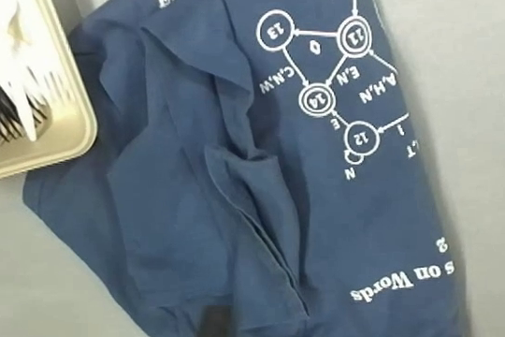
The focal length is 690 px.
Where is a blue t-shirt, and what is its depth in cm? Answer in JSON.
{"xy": [265, 172], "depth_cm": 54.2}
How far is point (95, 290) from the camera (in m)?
0.641
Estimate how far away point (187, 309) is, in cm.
62.5
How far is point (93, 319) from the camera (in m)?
0.654
